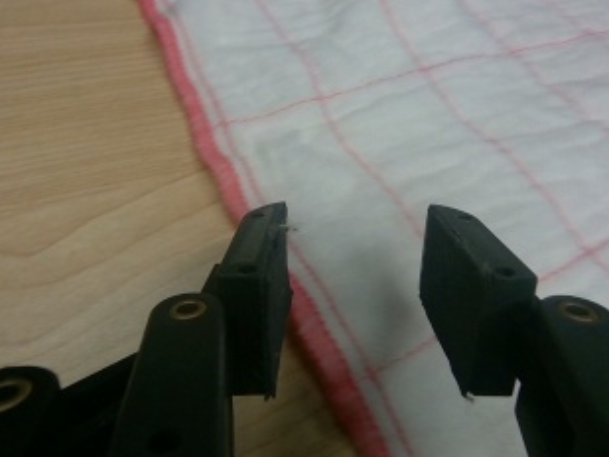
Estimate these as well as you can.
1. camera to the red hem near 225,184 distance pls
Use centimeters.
13.6 centimeters
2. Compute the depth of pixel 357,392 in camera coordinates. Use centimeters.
10.7 centimeters
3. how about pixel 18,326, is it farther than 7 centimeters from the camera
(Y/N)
Y
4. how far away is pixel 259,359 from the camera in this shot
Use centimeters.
7.5 centimeters
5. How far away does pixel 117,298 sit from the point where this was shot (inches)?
4.5 inches
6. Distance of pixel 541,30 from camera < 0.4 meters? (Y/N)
Y
